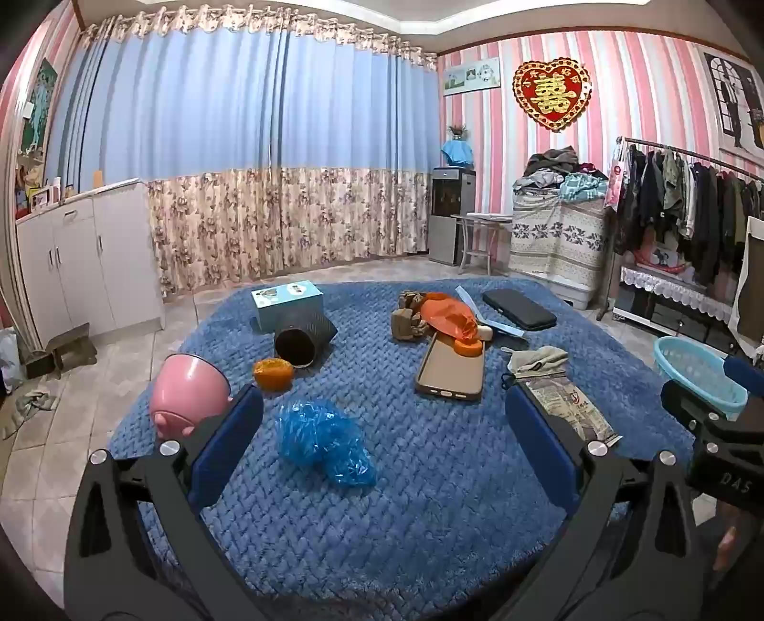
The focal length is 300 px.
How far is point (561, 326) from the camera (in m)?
0.451
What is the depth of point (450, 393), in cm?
29.8
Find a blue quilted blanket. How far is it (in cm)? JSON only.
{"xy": [430, 502], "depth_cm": 18.5}
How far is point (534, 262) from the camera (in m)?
2.104
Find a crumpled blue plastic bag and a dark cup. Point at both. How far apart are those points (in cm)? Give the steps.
Crumpled blue plastic bag: at (325, 442), depth ≈ 20.5 cm
Dark cup: at (303, 342), depth ≈ 35.9 cm
Gap across the image ≈ 7.9 cm
Depth gap = 35.9 - 20.5 = 15.4 cm
Straight-line distance = √(gap across the image² + depth gap²) = √(7.9² + 15.4²) = 17.3 cm
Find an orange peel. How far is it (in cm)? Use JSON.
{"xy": [272, 374], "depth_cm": 30.6}
